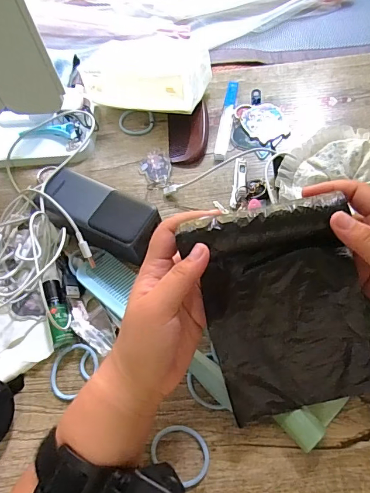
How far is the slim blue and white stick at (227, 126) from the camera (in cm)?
49.4
